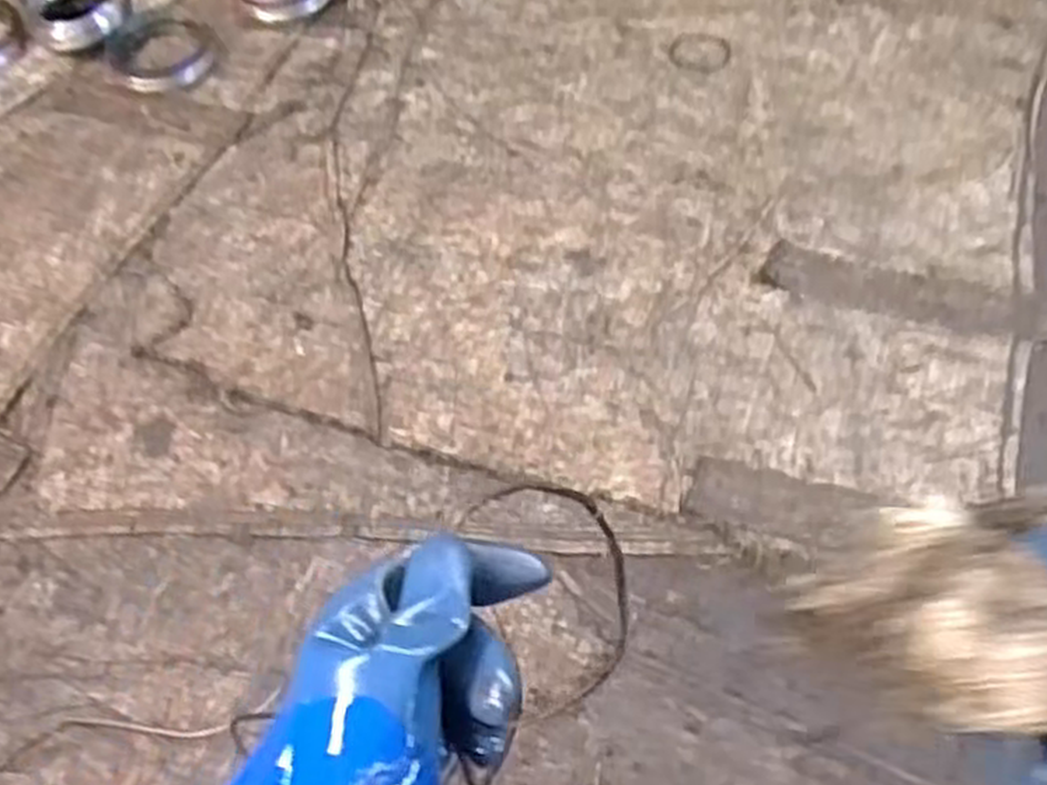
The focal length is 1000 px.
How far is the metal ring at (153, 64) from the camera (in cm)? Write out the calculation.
Edge pixels: (105, 53), (220, 53)
Actual span ≈ 16.9 cm
Span in pixels = 220 − 105 = 115 px
Depth = focal length × actual span / span in pixels = 1000 × 16.9 / 115 = 147.0 cm
